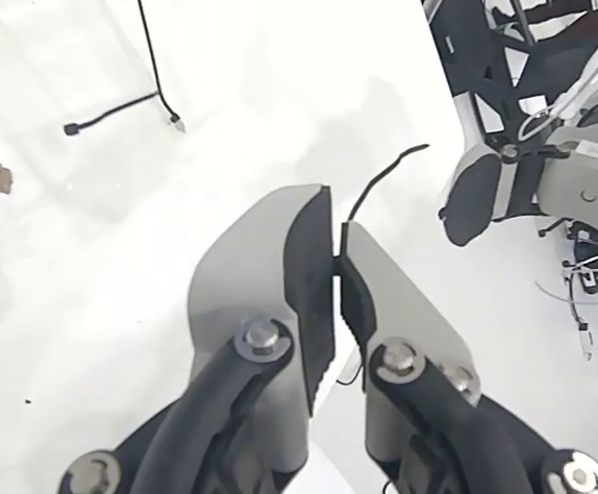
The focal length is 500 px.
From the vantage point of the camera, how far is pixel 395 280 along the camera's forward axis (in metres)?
0.110

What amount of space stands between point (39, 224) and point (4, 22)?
9.5cm

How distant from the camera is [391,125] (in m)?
0.526

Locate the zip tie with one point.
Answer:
[384,173]

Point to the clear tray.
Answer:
(10, 30)

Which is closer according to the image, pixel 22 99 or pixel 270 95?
pixel 22 99

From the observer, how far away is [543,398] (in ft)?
10.818

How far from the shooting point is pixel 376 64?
515 mm

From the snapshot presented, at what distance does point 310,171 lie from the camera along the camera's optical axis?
405 mm

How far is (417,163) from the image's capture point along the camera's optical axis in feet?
1.859

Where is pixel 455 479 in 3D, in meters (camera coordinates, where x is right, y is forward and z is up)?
(0.023, 0.072, -0.034)

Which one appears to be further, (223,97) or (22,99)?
(223,97)

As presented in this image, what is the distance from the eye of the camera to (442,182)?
24.51 inches

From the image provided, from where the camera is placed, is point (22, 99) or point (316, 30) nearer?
point (22, 99)

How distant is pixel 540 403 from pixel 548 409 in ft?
0.572

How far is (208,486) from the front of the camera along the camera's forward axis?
2.88 inches

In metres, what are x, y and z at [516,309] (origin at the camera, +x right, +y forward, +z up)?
(1.412, 3.167, -0.406)
